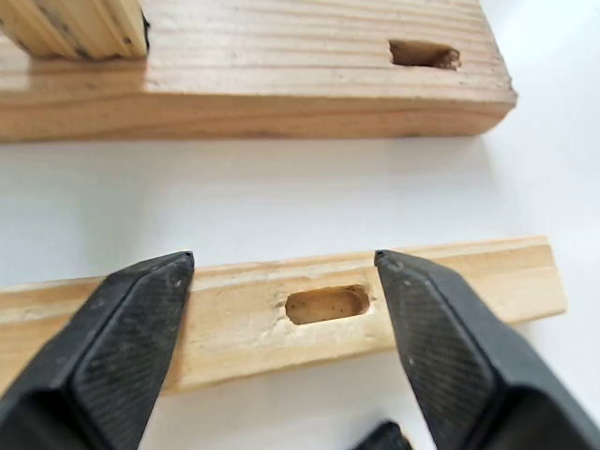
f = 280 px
> closer to camera: the spot at pixel (x=210, y=351) or the spot at pixel (x=214, y=22)? Tell me briefly.
Should be the spot at pixel (x=210, y=351).
> What's the camera depth reading for the spot at pixel (x=227, y=306)? Tell me briefly.
About 9.6cm.
> How far does the spot at pixel (x=49, y=238) lie from the point of view of this shot? Tell me briefly.
Depth: 10.8cm.
> How far from the camera would you say the spot at pixel (x=202, y=289) is? Answer in a sentence.
The depth is 9.6cm.
